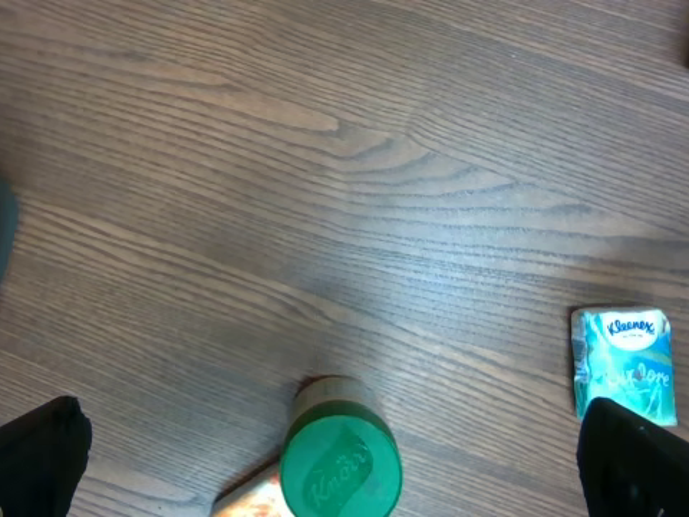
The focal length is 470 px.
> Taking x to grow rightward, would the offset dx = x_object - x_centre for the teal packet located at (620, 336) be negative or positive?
positive
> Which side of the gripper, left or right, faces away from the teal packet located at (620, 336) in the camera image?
left
